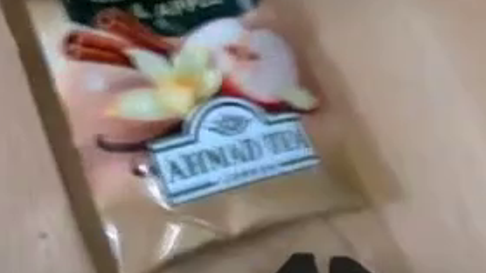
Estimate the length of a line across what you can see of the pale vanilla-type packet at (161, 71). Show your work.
Real size ≈ 5.5 cm
Edges: (43, 115), (284, 27)
Apparent size = √((284 − 43)² + (115 − 27)²) = 257 px
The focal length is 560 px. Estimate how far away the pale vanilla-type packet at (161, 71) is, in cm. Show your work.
Depth = focal length × real size ÷ apparent size = 560 × 5.5 ÷ 257 = 12.0 cm
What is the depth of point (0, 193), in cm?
9.7
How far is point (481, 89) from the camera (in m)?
0.15
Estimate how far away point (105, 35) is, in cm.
11.2
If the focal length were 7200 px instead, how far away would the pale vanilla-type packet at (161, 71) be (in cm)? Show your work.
Depth = focal length × real size ÷ apparent size = 7200 × 5.5 ÷ 257 = 154.1 cm
